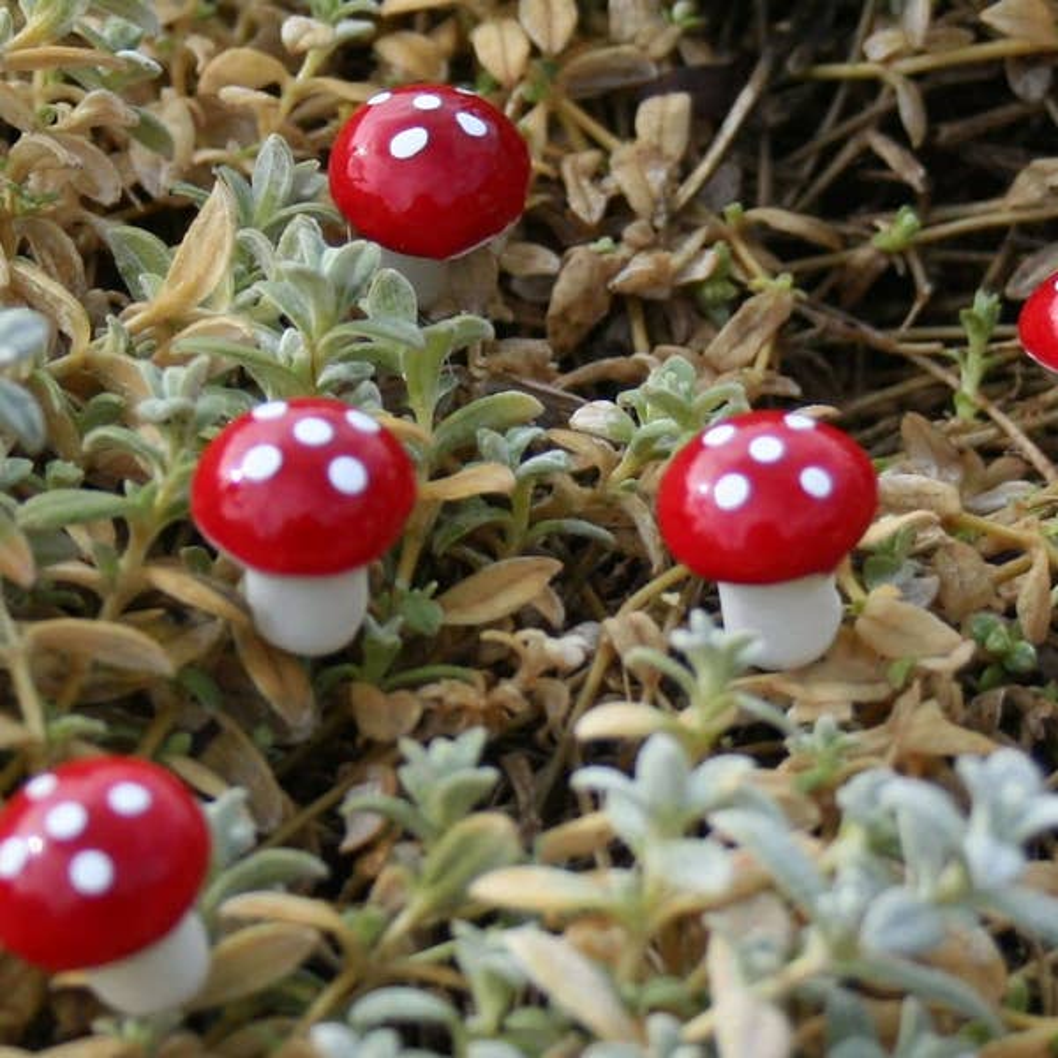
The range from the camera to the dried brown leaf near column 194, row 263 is 30 cm.
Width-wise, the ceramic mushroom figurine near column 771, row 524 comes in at 2 cm.
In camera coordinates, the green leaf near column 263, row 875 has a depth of 25 cm.
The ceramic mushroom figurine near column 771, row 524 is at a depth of 26 cm.
